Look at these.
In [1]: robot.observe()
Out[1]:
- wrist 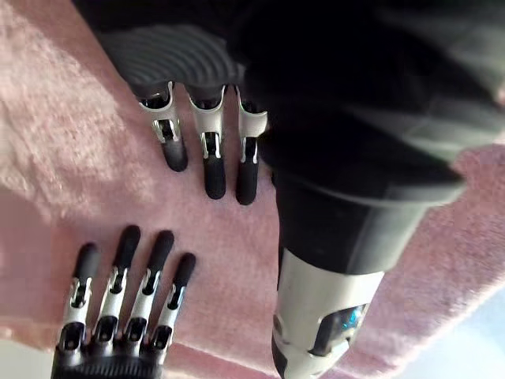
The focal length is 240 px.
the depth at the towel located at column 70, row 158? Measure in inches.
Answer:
6.5 inches.
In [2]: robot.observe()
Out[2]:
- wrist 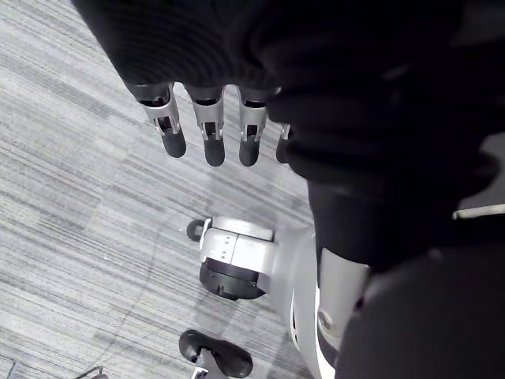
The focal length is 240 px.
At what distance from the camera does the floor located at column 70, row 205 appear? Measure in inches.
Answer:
21.0 inches.
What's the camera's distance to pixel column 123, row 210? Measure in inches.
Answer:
21.9 inches.
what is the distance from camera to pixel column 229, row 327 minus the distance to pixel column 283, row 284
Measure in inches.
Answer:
14.6 inches.
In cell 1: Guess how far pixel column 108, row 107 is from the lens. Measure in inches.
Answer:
5.9 inches.
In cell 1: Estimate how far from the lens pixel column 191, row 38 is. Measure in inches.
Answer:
3.3 inches.
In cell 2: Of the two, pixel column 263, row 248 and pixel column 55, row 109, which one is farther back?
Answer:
Pixel column 55, row 109.
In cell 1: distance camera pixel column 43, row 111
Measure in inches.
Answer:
5.9 inches.
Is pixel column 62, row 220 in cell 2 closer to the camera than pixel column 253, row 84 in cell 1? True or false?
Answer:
False.
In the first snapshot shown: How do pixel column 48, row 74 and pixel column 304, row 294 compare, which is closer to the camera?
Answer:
Pixel column 304, row 294.
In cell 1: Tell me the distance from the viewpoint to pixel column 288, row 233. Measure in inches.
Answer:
2.9 inches.
